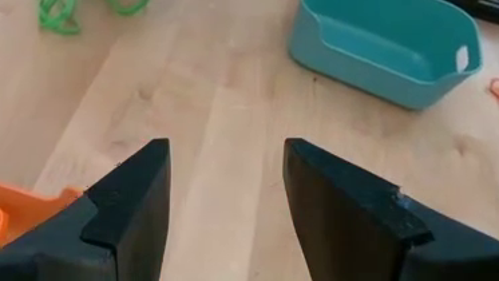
Question: Moving the teal basket seen at (385, 38) which way, right or left, would make it more off-centre in the picture?
Answer: right

Question: If a marble started at the teal basket seen at (385, 38) and rolled straight toward the left edge of the photo, would it cross the photo's centre line?
Answer: yes

